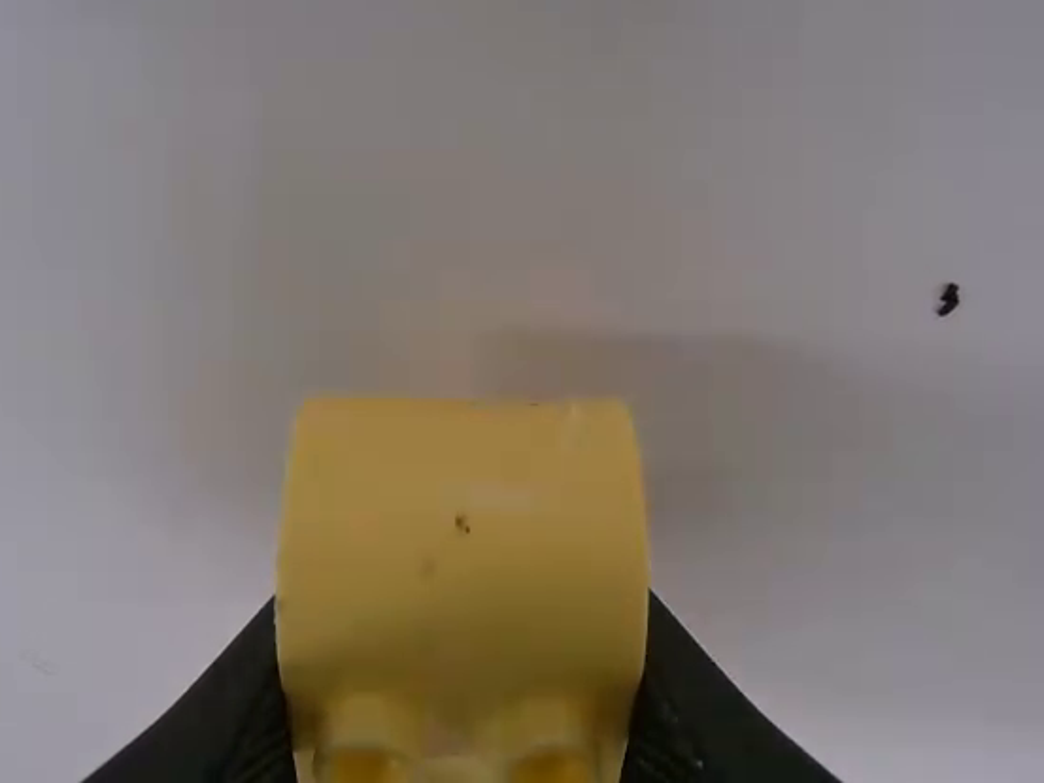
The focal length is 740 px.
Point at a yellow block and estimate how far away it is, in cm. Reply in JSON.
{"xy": [463, 570], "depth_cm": 6.9}
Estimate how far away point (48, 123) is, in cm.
7.9
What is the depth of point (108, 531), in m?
0.112
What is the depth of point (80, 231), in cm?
8.6
